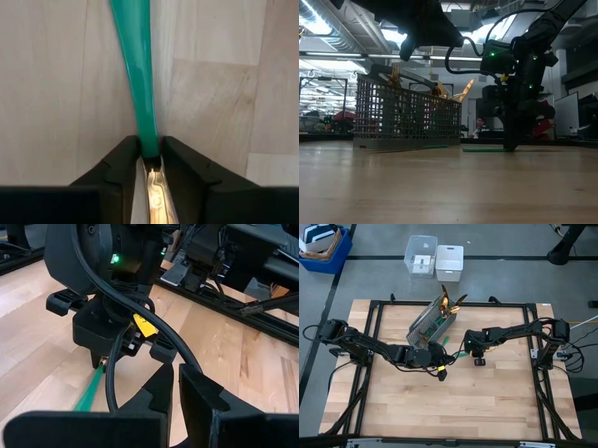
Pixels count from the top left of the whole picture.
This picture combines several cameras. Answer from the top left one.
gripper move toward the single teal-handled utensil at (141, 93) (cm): 1 left; 3 up; 1 back
